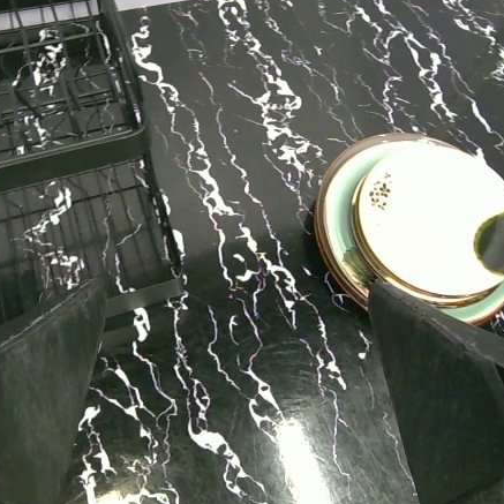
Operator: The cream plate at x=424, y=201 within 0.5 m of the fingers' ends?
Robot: Yep
